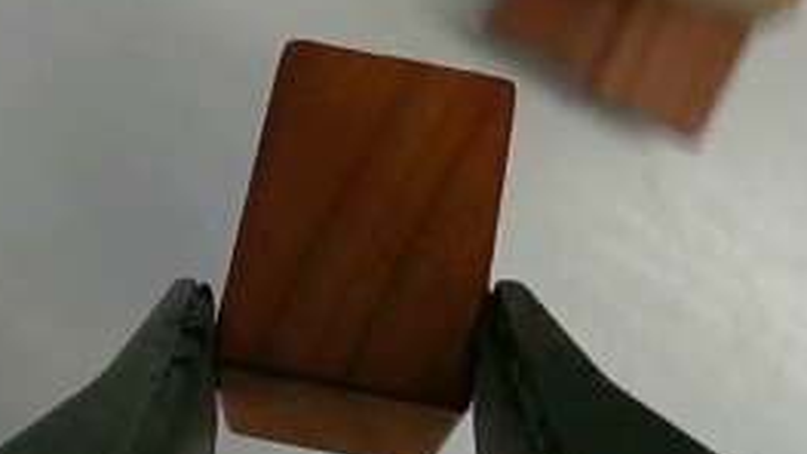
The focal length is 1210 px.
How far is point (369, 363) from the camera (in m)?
0.136
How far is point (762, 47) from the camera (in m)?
0.325
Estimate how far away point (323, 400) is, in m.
0.141
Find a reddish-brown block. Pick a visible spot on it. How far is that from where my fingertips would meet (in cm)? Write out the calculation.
Where the fingertips would meet: at (345, 305), depth ≈ 14.9 cm
Reddish-brown block: at (357, 283), depth ≈ 13.9 cm
Forward = object depth − fingertip depth = 13.9 − 14.9 = -1.0 cm
Right of the fingertips ≈ 0.2 cm
Down from the fingertips ≈ -0.4 cm
Distance = √(forward² + right² + down²) = √((-1.0)² + 0.2² + (-0.4)²) = 1.1 cm
